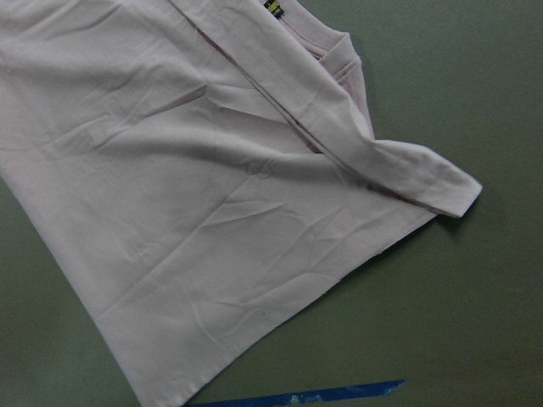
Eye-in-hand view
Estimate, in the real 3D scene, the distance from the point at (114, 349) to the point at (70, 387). 2.9 inches
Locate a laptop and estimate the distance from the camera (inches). I can't spot any laptop.
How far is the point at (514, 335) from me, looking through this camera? 10.5 inches
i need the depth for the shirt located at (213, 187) 13.1 inches
